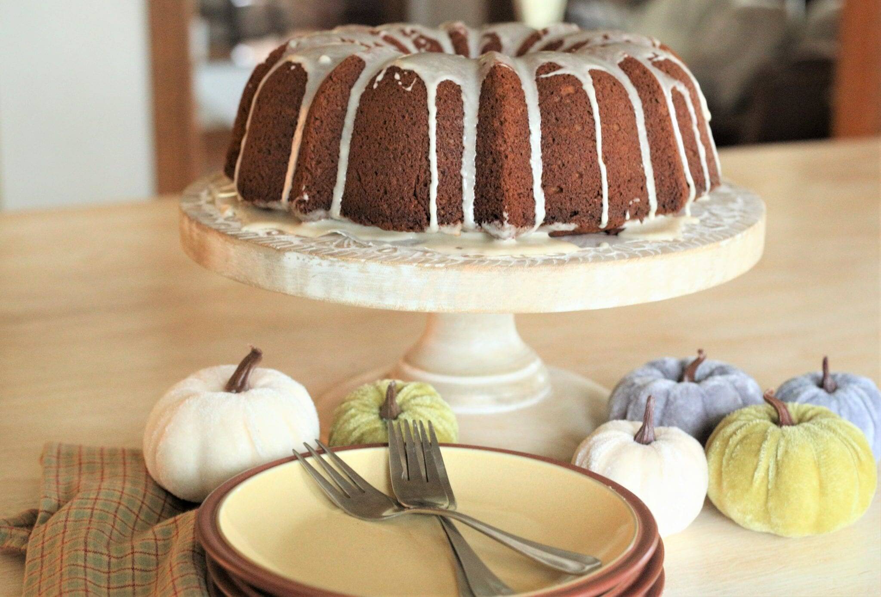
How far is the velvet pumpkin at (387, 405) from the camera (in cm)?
94.6
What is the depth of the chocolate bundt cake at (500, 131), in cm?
98.4
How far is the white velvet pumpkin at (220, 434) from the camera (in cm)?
91.8
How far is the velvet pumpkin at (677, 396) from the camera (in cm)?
97.7
